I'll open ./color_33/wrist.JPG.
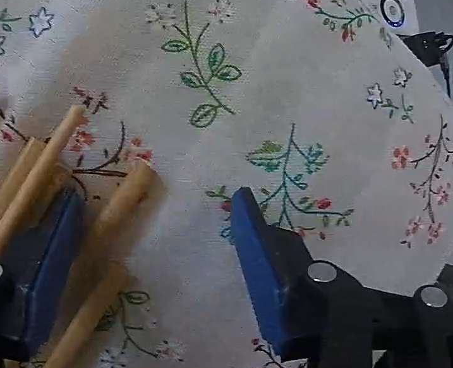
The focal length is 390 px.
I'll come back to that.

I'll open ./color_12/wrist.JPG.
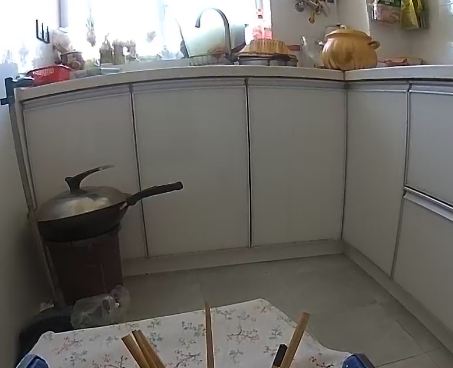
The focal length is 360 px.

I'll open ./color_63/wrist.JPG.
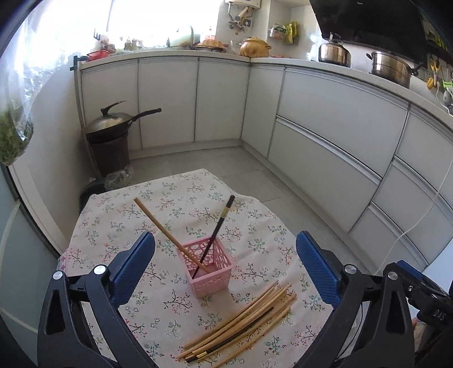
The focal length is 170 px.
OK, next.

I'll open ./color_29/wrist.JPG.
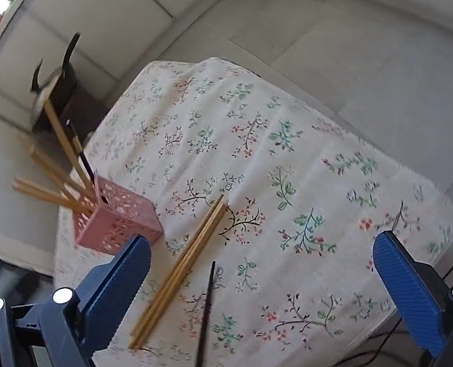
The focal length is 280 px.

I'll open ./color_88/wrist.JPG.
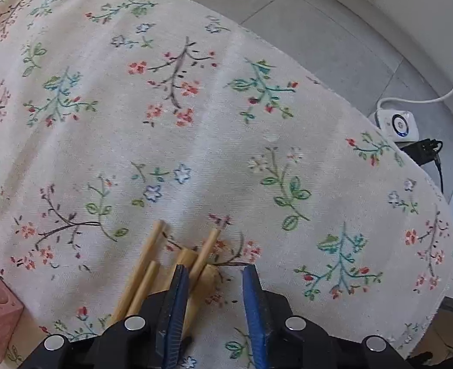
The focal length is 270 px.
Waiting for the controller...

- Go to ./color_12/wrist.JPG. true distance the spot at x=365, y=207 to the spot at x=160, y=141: 77.5 cm
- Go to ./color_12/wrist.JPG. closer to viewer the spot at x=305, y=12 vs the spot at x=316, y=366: the spot at x=316, y=366
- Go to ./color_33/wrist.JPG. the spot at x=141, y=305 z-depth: 12.7 cm
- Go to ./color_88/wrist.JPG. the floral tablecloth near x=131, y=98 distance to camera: 14.1 cm
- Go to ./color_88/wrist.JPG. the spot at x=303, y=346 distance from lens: 6.4 cm
